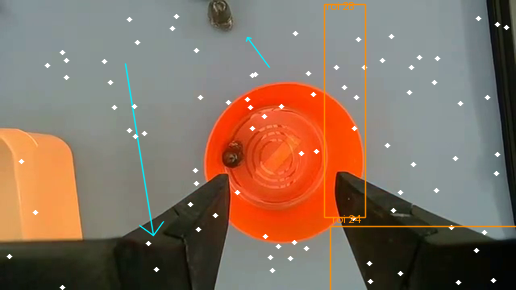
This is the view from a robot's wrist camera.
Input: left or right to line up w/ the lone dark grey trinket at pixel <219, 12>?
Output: left
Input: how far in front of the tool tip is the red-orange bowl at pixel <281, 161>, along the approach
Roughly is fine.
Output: 12 cm
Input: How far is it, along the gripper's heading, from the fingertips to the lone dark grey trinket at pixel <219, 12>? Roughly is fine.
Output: 13 cm
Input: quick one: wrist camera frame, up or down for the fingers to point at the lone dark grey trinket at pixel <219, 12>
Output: up
